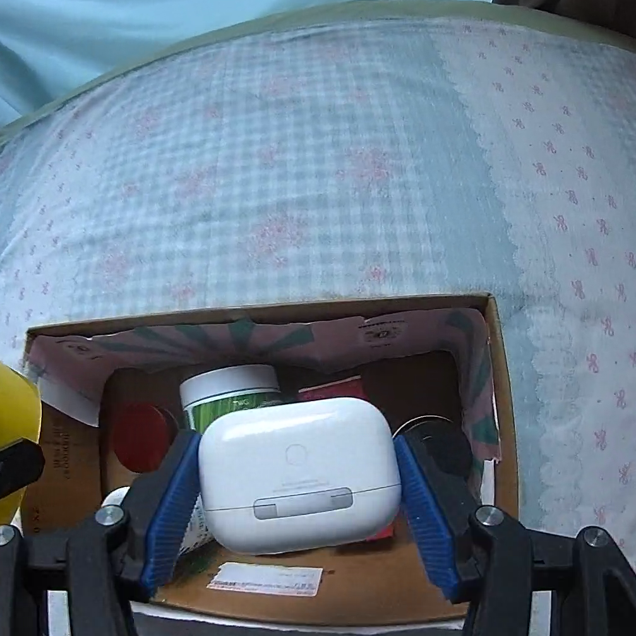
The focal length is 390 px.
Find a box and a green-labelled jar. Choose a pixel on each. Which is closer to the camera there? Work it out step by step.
Box: at (501, 415), depth ≈ 16.8 cm
Green-labelled jar: at (233, 393), depth ≈ 23.3 cm
Depths: 16.8 < 23.3
Answer: box
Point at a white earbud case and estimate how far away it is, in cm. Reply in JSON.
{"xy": [296, 472], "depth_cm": 10.2}
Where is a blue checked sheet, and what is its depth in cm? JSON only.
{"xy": [296, 163], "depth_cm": 34.1}
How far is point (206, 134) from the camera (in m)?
0.379
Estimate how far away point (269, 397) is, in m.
0.242
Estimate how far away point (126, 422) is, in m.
0.269
